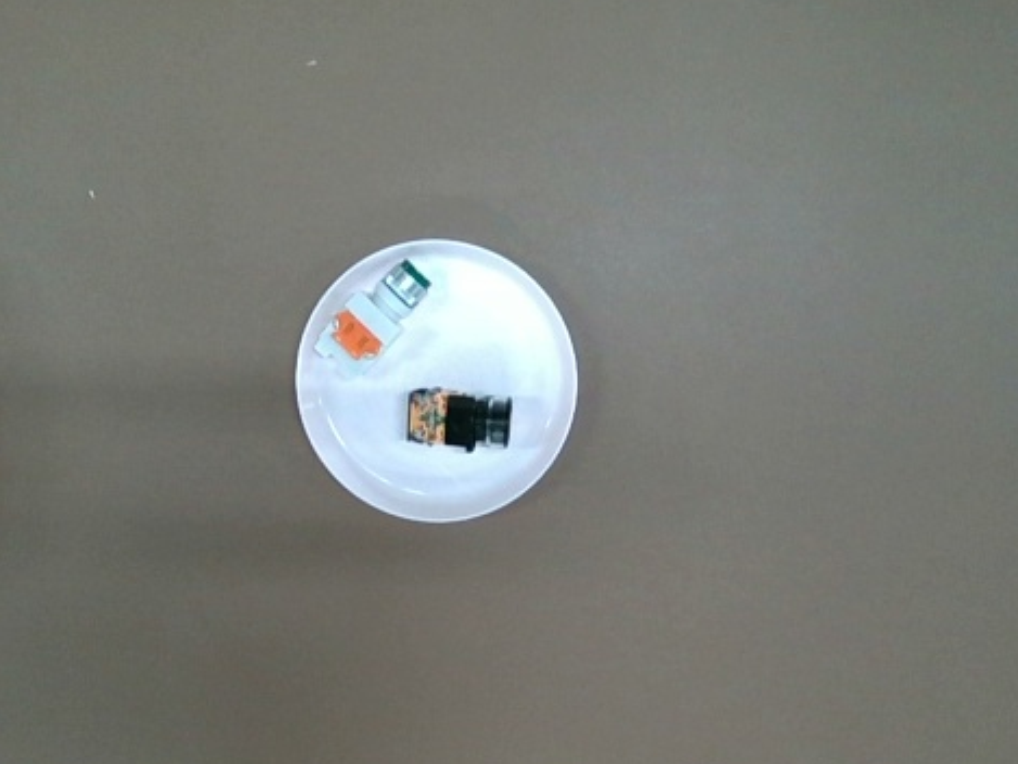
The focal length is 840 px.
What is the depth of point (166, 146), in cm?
54.1
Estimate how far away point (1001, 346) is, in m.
0.554
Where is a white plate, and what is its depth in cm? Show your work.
Position in the image: (487, 337)
Edges: (337, 281), (537, 480)
Size in pixels = sqrt((537 - 337)**2 + (480 - 281)**2) = 282 px
Real size ~ 18.5 cm
Depth = focal length * real size / size in pixels = 840 * 18.5 / 282 = 55.1 cm
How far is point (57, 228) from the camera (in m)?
0.554
